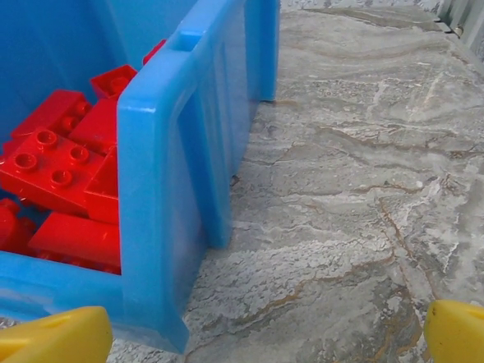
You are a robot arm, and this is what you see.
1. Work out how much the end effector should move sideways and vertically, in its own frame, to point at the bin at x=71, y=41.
0.134 meters left, 0.076 meters up
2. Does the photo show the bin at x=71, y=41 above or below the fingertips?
above
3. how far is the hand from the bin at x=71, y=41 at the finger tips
0.236 meters
